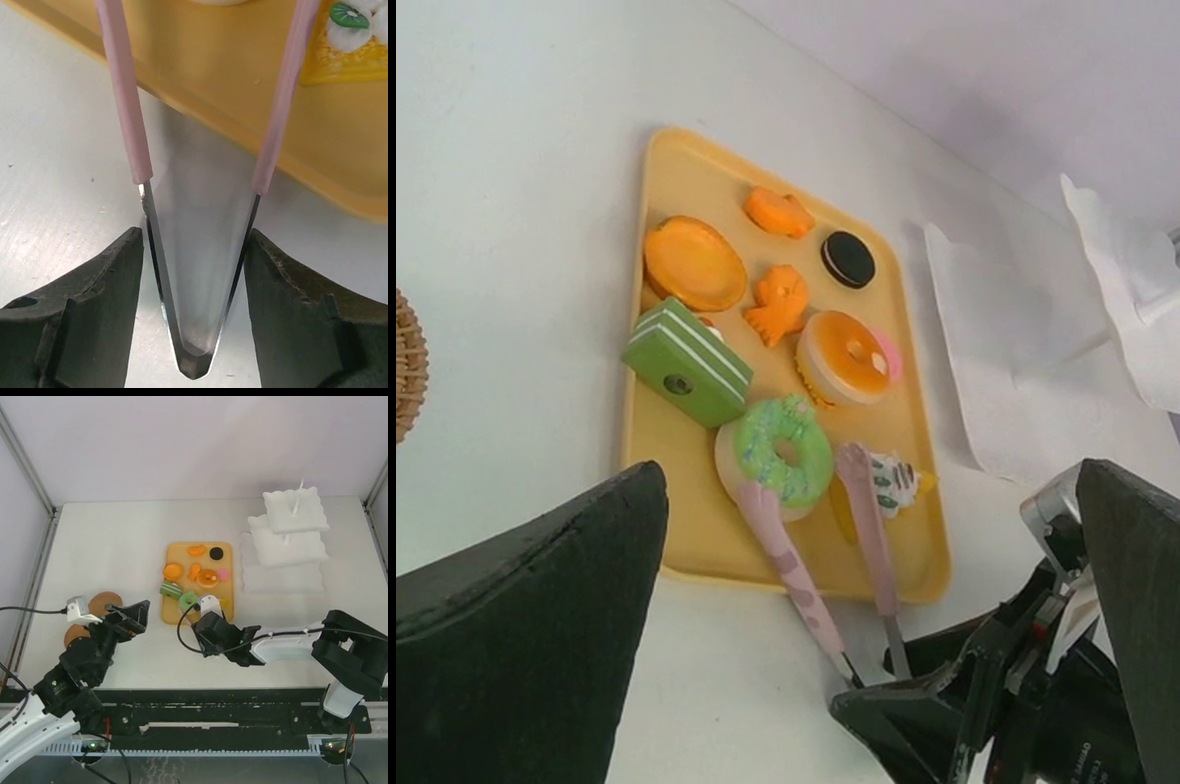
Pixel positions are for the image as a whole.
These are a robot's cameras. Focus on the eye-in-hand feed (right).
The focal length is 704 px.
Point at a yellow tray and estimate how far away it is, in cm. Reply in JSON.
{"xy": [703, 515], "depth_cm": 36.0}
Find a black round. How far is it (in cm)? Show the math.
Position in the image: (847, 257)
Edge pixels: (828, 238), (870, 281)
Apparent span = sqrt((870 - 828)^2 + (281 - 238)^2) = 60 px
Physical span ≈ 4.6 cm
Distance from the camera = focal length * physical span / apparent span = 704 * 4.6 / 60 = 54.0 cm
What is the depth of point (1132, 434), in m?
0.777
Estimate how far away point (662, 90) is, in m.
0.496
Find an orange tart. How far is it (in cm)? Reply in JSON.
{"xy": [693, 262], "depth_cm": 40.6}
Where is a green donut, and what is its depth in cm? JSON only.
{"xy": [780, 450], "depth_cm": 38.3}
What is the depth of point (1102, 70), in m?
0.726
